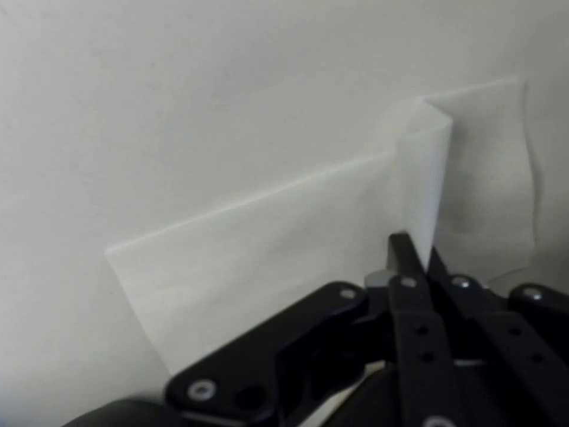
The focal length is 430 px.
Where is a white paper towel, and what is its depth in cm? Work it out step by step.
Location: (219, 270)
Endpoints: (124, 288), (530, 165)
Span in pixels = sqrt((530 - 124)^2 + (288 - 165)^2) = 424 px
Real span ≈ 17.3 cm
Distance from the camera = focal length * real span / span in pixels = 430 * 17.3 / 424 = 17.5 cm
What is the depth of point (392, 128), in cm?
16.3
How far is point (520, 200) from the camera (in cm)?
17.4
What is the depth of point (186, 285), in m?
0.183
